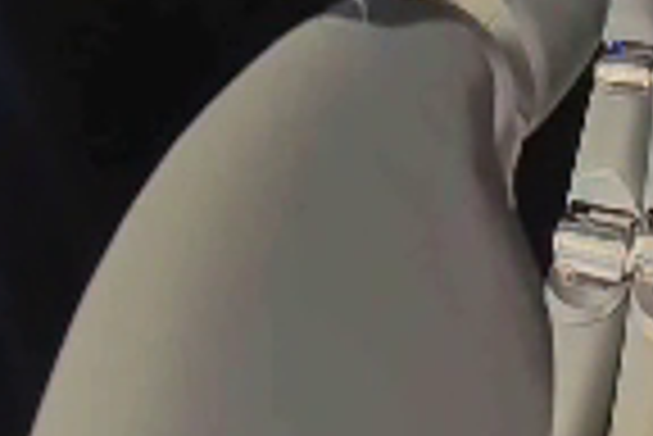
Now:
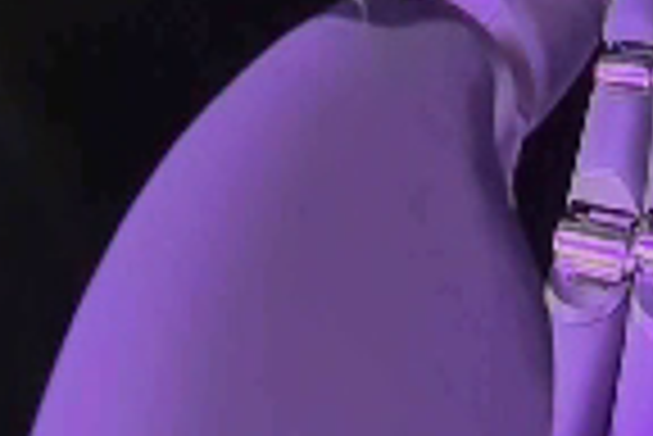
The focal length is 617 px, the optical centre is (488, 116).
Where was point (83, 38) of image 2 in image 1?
out of view
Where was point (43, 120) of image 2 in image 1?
[48, 63]
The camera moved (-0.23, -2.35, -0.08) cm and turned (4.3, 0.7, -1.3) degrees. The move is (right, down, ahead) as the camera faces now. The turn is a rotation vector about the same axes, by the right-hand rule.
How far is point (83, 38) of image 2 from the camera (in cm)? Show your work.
In image 1: out of view, so can't triangulate
Depth ≈ 74.7 cm
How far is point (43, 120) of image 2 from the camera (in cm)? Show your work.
In image 1: (48, 63)
Lens distortion: too large to triangulate
Depth ≈ 71.9 cm
